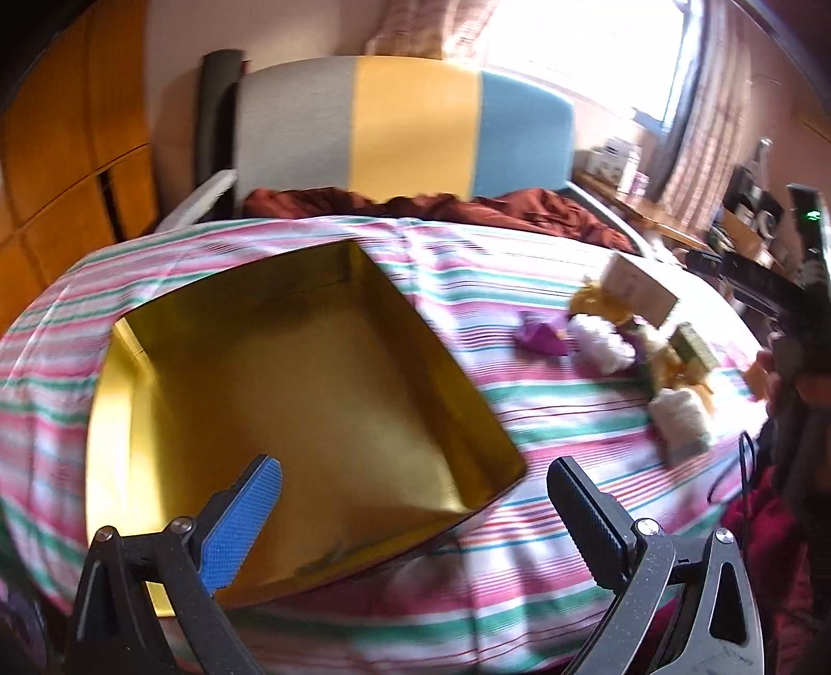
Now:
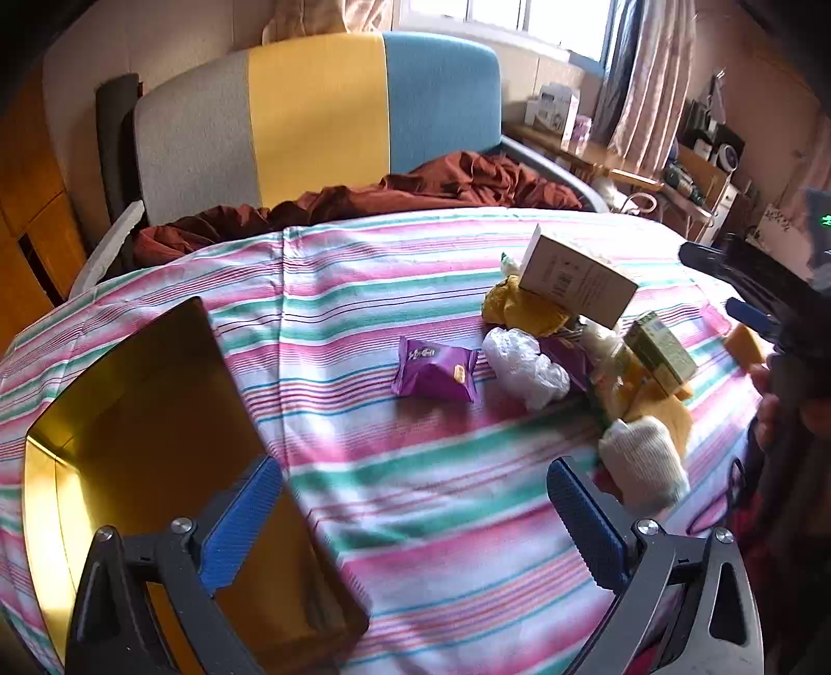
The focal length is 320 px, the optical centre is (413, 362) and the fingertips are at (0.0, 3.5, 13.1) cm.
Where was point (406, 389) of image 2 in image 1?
[528, 338]
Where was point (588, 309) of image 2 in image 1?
[644, 312]
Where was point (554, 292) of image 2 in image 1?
[623, 295]
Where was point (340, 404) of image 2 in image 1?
[468, 345]
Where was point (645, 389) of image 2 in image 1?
[681, 379]
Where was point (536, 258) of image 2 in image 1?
[613, 269]
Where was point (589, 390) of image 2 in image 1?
[643, 367]
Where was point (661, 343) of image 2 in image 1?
[693, 342]
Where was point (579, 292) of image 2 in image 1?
[639, 297]
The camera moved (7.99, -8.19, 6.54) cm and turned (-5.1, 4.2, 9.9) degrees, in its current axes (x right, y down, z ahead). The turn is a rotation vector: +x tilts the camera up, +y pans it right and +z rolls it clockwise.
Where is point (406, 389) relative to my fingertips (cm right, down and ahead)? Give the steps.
Same point in image 1: (528, 338)
Lens distortion: small
With the camera's turn undone = (528, 338) rotated by (5.1, -4.2, -9.9) degrees = (495, 293)
Shift in y = 293 - 389 = -96 px
Pixels from centre = 293 - 362 = -69 px
Depth = (focal length * move down - pixels from centre * move ahead) / shift = (320 * (-8.19) - (-69) * 6.54) / (-96) = (-2620.8 - (-451.26)) / (-96) = -2169.54 / (-96) = 22.6 cm
Right of the camera = (x - centre x) * depth / focal length = (406 - 413) * 22.6 / 320 = -0.5 cm
Down from the camera = (y - centre y) * depth / focal length = (389 - 362) * 22.6 / 320 = 1.9 cm
Offset = (right, down, depth) - fingertips = (-0.5, 1.9, 22.6) - (0.0, 3.5, 13.1) = (-0.5, -1.6, 9.5) cm
Between the fingers? no
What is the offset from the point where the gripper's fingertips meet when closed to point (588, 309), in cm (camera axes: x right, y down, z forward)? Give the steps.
Same point in image 1: (644, 312)
Lens distortion: too large to triangulate
Estimated depth ≈ 23.8 cm
Right of the camera ≈ 14.8 cm
Down from the camera ≈ -4.5 cm
Offset = (right, down, depth) - fingertips = (14.8, -4.5, 23.8) - (0.0, 3.5, 13.1) = (14.8, -8.0, 10.7) cm
Between the fingers? no
